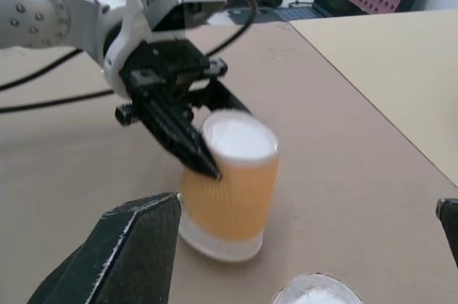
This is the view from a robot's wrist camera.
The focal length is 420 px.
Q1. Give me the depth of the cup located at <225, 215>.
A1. Roughly 28.4cm from the viewpoint.

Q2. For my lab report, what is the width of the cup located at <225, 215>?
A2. About 6.2cm, judging by the image.

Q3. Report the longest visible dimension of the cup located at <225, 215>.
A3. Roughly 10.4cm.

